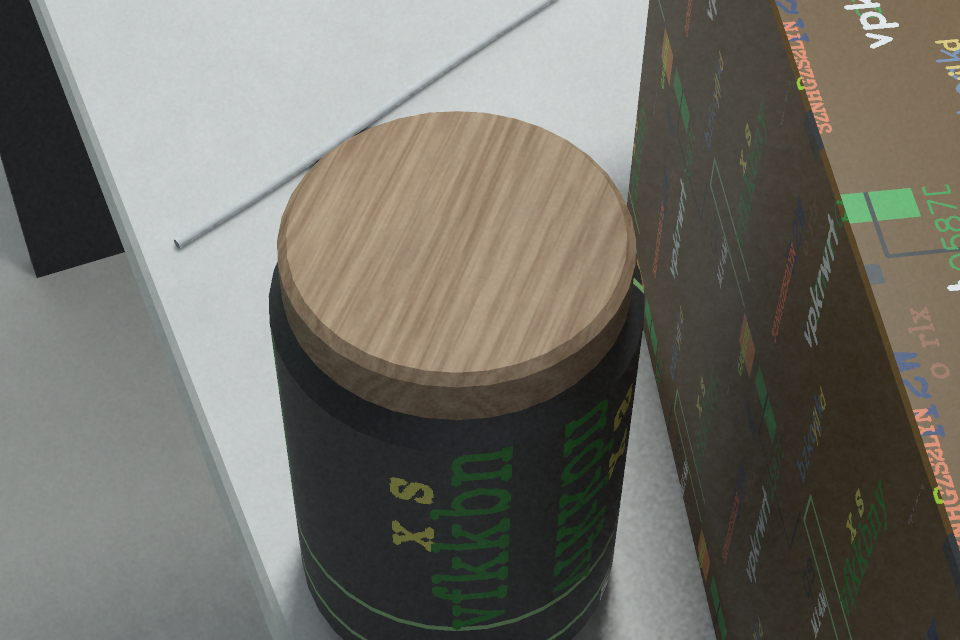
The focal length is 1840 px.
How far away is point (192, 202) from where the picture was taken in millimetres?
541

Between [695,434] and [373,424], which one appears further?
[695,434]

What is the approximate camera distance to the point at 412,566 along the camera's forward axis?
1.310 ft

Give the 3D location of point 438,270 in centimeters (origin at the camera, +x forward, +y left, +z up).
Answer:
(36.4, 0.8, 1.0)

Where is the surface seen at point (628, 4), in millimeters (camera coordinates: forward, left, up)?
(595, -48, 102)

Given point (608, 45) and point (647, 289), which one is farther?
point (608, 45)

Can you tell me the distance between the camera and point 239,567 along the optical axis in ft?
4.062

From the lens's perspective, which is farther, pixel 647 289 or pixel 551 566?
pixel 647 289

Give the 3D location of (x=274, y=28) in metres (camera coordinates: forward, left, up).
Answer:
(0.587, 0.066, 0.093)

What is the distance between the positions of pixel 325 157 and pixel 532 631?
12.5cm

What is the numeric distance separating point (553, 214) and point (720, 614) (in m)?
0.126

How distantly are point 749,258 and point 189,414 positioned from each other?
20.1cm

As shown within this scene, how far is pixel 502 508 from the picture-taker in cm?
38.1

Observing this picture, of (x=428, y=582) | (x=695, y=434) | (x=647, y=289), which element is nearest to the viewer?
(x=428, y=582)

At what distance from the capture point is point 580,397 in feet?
1.205

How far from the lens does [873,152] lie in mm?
320

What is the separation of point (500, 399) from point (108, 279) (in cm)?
107.4

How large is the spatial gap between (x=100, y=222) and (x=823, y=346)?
1.098 meters

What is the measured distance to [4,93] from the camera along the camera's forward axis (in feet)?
4.066

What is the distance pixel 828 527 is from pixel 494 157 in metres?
0.104

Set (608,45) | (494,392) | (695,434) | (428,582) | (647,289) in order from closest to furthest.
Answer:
(494,392)
(428,582)
(695,434)
(647,289)
(608,45)

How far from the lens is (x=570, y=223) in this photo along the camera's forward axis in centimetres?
37.2

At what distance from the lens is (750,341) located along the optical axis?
0.387m
